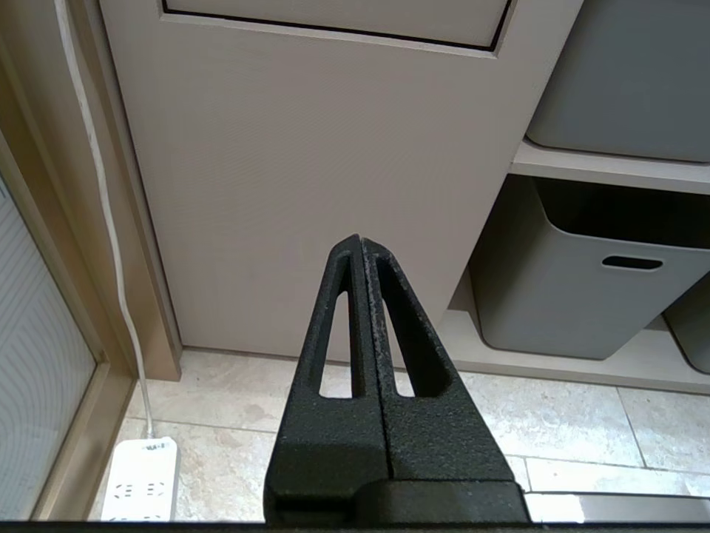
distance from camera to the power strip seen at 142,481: 0.66 meters.
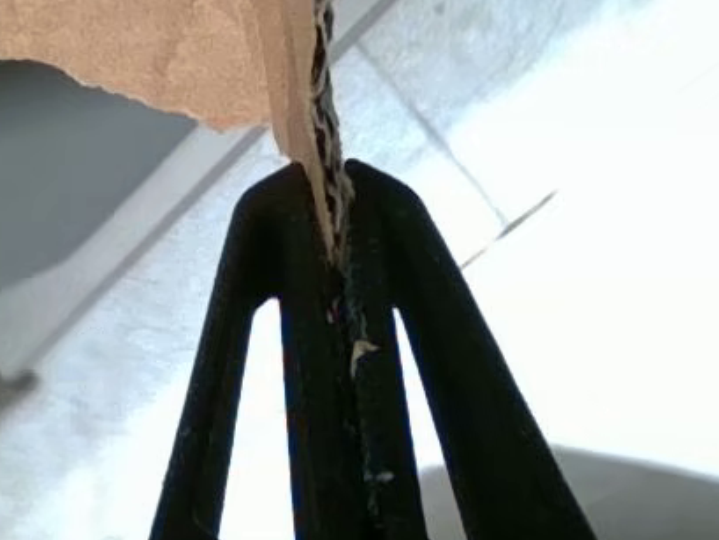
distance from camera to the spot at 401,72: 0.68 meters.
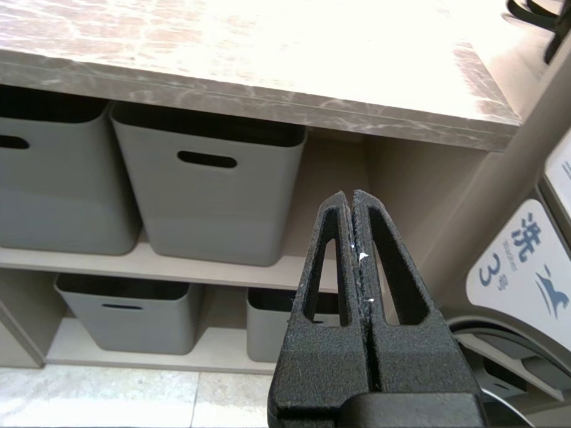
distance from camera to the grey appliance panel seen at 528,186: 0.36 meters.
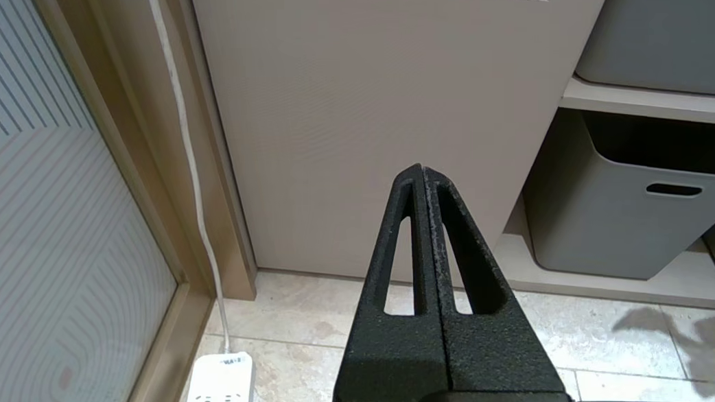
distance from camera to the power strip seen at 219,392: 0.70 meters.
